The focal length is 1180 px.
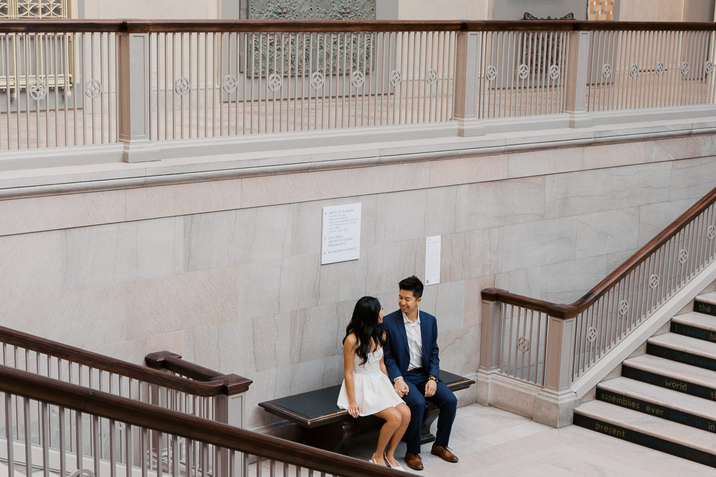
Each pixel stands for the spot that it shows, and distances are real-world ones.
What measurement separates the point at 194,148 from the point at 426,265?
2826 millimetres

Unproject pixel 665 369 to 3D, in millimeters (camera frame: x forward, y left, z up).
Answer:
(11669, -3078, -1310)

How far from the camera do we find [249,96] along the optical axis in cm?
985

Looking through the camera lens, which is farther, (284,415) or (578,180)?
(578,180)

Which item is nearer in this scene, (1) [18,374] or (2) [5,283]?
(1) [18,374]

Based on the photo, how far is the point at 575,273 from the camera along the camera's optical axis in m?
12.6

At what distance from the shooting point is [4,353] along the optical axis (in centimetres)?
695

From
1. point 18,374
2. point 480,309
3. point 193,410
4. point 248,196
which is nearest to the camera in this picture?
point 18,374

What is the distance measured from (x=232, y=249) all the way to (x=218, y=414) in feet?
6.03

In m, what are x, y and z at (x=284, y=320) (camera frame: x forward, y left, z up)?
(10.05, 0.62, -0.70)

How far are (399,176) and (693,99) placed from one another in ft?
14.8

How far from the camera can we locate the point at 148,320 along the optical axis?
9.10 meters

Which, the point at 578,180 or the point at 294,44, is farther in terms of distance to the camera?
the point at 578,180

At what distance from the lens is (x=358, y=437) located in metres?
10.4

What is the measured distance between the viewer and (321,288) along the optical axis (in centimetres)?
1026

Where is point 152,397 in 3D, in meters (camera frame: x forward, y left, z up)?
(7.99, 1.39, -1.07)

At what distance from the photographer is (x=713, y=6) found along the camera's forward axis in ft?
63.3

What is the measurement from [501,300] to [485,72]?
2221 mm

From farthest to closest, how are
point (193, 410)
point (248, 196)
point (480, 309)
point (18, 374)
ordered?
point (480, 309), point (248, 196), point (193, 410), point (18, 374)

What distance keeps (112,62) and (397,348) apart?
132 inches

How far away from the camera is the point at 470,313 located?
11660 mm

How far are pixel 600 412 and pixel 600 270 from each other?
207 cm

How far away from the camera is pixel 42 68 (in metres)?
8.97
